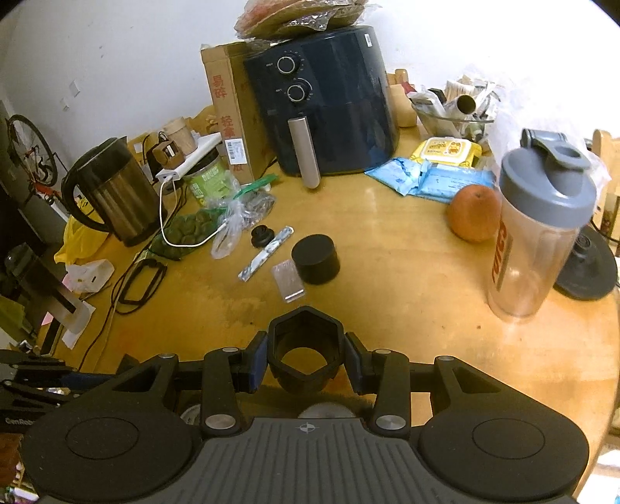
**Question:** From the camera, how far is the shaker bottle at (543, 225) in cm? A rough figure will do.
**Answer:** 16 cm

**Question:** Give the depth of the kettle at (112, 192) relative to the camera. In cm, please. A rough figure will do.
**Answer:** 57 cm

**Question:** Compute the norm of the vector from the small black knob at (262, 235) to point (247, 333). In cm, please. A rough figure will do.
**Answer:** 17 cm

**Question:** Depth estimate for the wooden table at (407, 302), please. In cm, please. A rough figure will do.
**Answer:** 33 cm

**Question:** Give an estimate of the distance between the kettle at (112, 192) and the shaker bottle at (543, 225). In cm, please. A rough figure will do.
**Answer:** 77 cm

